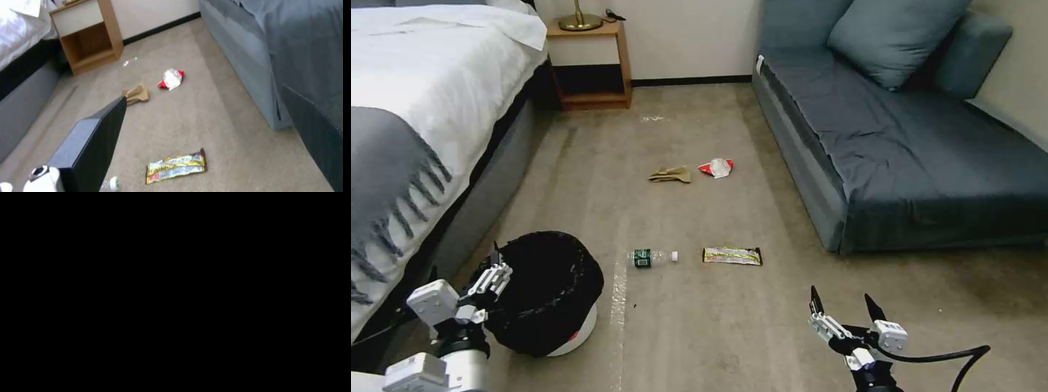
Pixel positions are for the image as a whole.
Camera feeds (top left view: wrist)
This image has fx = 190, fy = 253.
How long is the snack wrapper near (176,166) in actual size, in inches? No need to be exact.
8 in

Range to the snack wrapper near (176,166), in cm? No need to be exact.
63 cm

